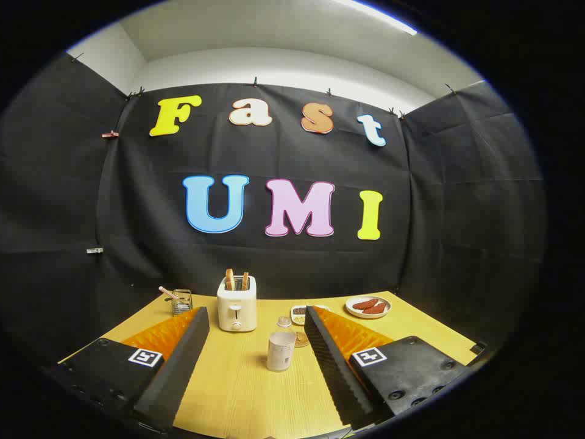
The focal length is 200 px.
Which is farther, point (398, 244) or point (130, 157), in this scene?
point (398, 244)

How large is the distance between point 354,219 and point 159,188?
1010mm

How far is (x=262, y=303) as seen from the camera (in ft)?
2.534

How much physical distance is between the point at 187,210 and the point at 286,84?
3.330ft

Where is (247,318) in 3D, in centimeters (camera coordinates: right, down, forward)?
(-12.6, 34.5, 52.6)

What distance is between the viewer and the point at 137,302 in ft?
2.339

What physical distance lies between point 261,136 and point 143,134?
2.091 feet

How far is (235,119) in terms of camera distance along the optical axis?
2.858 feet

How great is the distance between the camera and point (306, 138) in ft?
3.203

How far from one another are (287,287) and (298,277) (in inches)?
3.27

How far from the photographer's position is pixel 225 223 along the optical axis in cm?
87.4

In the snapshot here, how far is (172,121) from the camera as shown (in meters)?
0.779

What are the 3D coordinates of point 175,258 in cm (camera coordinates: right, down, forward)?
(-54.1, 21.0, 79.8)

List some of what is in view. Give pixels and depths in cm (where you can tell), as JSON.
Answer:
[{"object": "small bottle", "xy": [284, 322]}, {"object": "cup", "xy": [281, 351], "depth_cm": 32.4}, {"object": "table", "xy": [244, 390]}, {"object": "coaster", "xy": [301, 339], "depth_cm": 49.6}]

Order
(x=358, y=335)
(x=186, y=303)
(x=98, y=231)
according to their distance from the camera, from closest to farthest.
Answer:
(x=358, y=335), (x=186, y=303), (x=98, y=231)

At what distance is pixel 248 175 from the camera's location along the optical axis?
2.961ft

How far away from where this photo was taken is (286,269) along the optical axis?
3.092 ft
